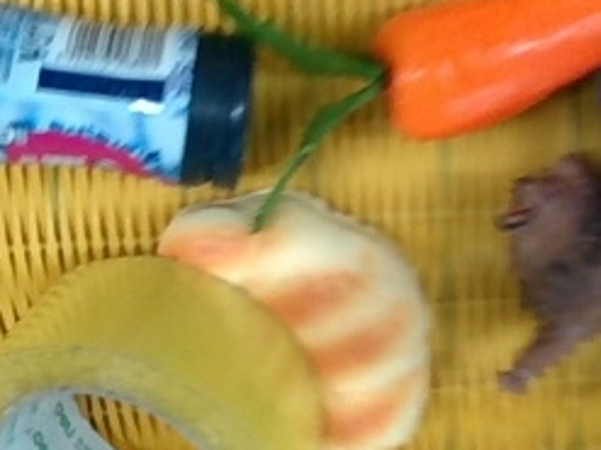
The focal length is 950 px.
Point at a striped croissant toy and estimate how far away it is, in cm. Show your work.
Position in the image: (324, 319)
Edge pixels: (246, 199), (403, 441)
Size in pixels = √((403 − 246)² + (441 − 199)²) = 288 px
Physical size ≈ 9.8 cm
Distance = focal length × physical size ÷ size in pixels = 950 × 9.8 ÷ 288 = 32.3 cm
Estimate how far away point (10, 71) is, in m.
0.26
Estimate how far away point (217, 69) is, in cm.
27.2
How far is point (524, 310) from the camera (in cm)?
33.6
